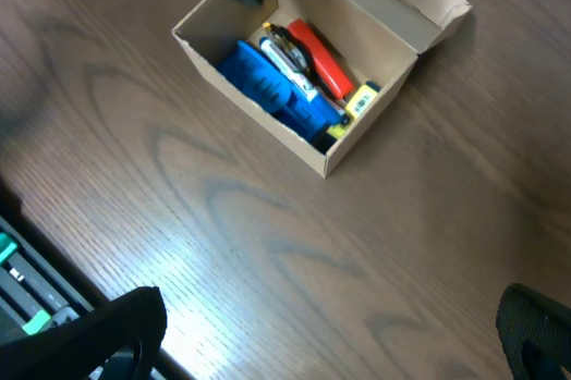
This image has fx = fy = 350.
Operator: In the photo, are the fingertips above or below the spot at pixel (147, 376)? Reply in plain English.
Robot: In the photo, the fingertips are above the spot at pixel (147, 376).
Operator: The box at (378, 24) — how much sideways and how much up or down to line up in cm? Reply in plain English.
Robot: Just 4.6 centimetres right and 6.9 centimetres up.
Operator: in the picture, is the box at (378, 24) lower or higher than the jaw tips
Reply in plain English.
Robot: The box at (378, 24) is higher in the picture.
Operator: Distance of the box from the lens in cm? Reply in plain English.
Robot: Maybe 33.5 centimetres.
